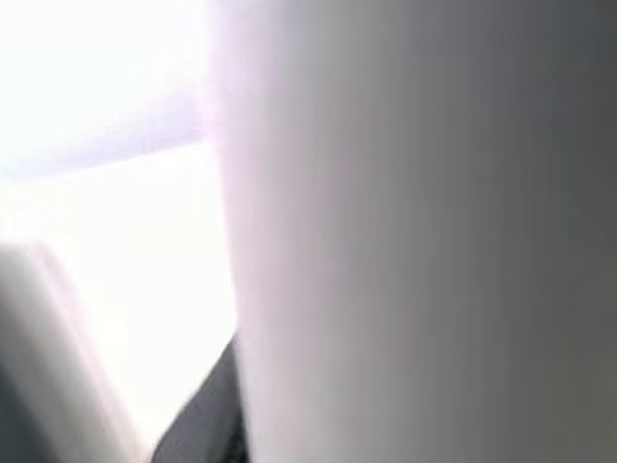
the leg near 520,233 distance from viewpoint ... 0.05 metres.
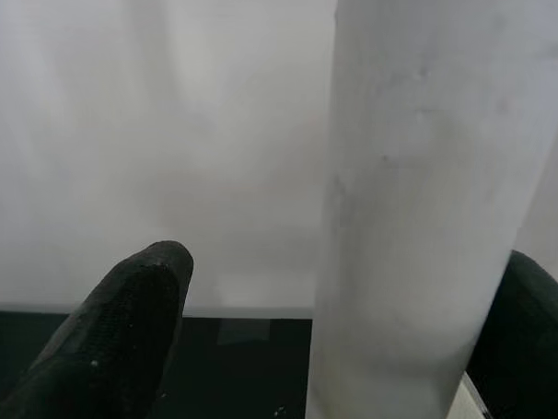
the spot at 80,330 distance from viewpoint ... 0.06 metres.
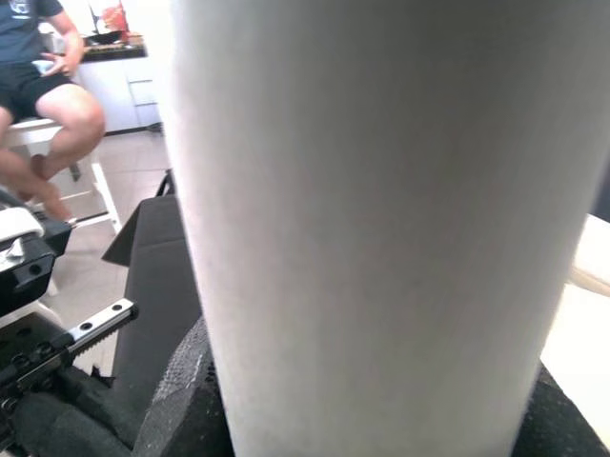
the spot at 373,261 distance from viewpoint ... 0.05 metres.
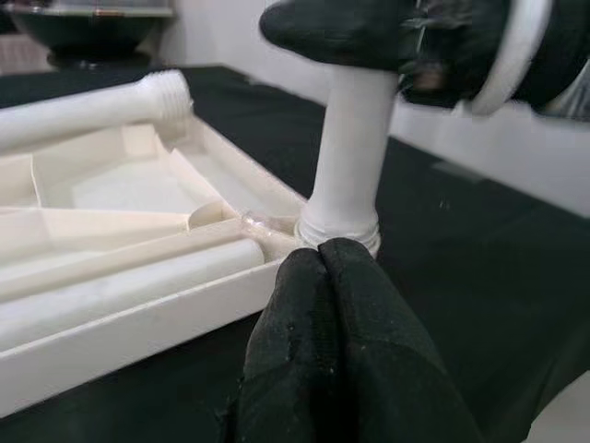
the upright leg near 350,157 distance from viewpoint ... 0.22 metres.
